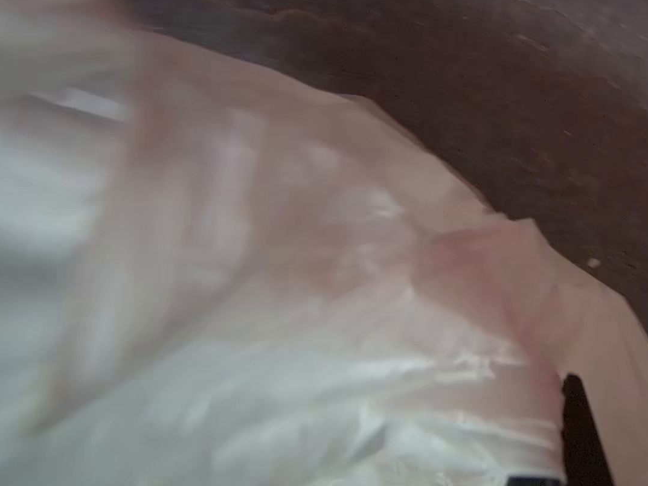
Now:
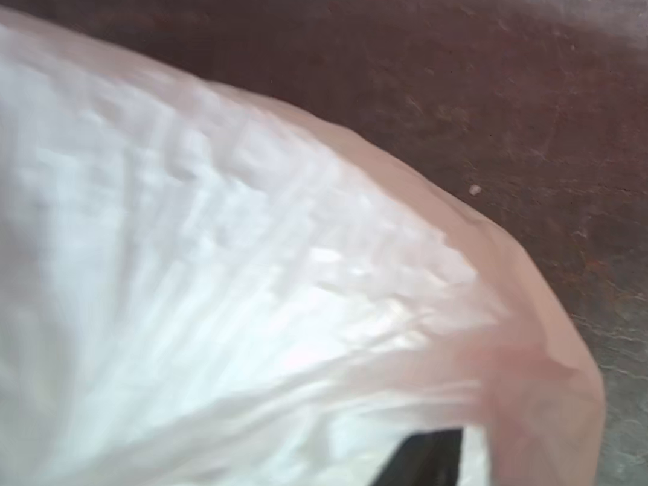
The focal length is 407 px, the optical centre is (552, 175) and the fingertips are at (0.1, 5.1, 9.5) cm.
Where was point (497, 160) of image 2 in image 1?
[619, 238]
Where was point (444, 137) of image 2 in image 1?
[572, 201]
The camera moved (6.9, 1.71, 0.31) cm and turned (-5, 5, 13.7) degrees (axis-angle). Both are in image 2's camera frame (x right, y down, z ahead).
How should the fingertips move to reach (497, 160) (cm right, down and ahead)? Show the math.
In image 1: (619, 238)
Lens distortion: small
Corrected for the turn = (619, 238) rotated by (5, -5, -13.7) degrees = (591, 189)
Parallax in x = 591 - 497 = 94 px
Pixels from centre = 591 - 552 = 39 px
Depth = (focal length * move right - pixels from centre * move ahead) / parallax = (407 * 6.9 - 39 * 0.31) / 94 = (2808.3 - 12.09) / 94 = 2796.21 / 94 = 29.7 cm
Right of the camera = (x - centre x) * depth / focal length = (497 - 552) * 29.7 / 407 = -4.0 cm
Down from the camera = (y - centre y) * depth / focal length = (160 - 175) * 29.7 / 407 = -1.1 cm
From the fingertips = (right, down, depth) - fingertips = (-4.0, -1.1, 29.7) - (0.1, 5.1, 9.5) = (-4.1, -6.2, 20.2) cm
Between the fingers? no
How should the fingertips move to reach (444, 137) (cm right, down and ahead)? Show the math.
In image 1: (572, 201)
Lens distortion: small
Corrected for the turn = (572, 201) rotated by (5, -5, -13.7) degrees = (538, 165)
Parallax in x = 538 - 444 = 94 px
Pixels from centre = 538 - 552 = -14 px
Depth = (focal length * move right - pixels from centre * move ahead) / parallax = (407 * 6.9 - (-14) * 0.31) / 94 = (2808.3 - (-4.34)) / 94 = 2812.64 / 94 = 29.9 cm
Right of the camera ≈ -7.9 cm
Down from the camera ≈ -2.6 cm
From the fingertips = (right, down, depth) - fingertips = (-7.9, -2.6, 29.9) - (0.1, 5.1, 9.5) = (-8.0, -7.7, 20.4) cm
Between the fingers? no
